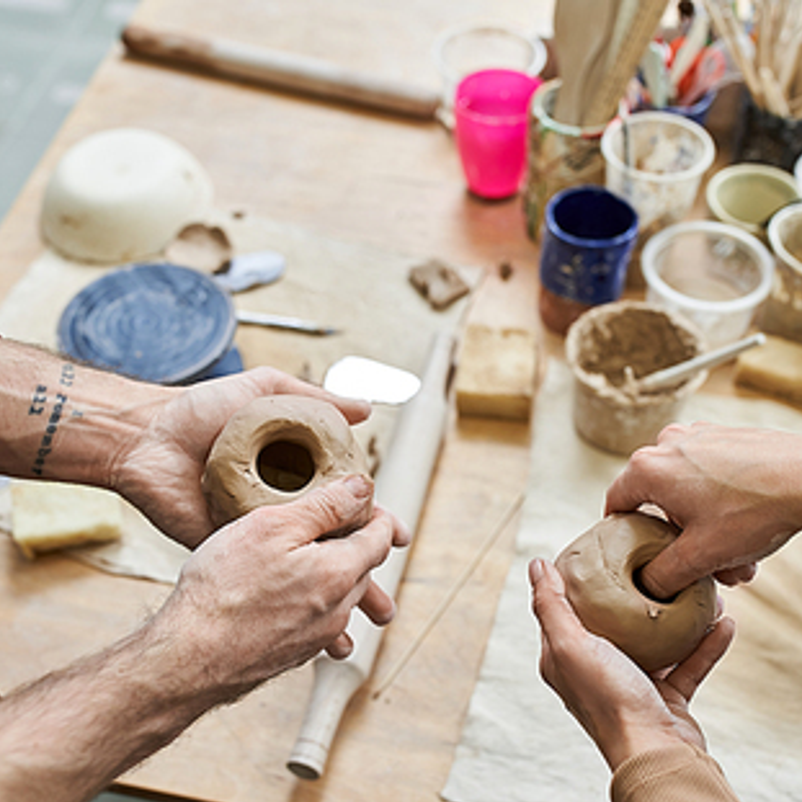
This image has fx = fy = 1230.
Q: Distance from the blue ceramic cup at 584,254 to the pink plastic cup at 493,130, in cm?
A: 16.3 centimeters.
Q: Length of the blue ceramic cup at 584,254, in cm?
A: 10.8 centimeters.
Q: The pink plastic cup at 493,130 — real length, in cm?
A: 10.2 centimeters.
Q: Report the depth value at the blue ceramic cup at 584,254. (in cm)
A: 86.3 centimeters.
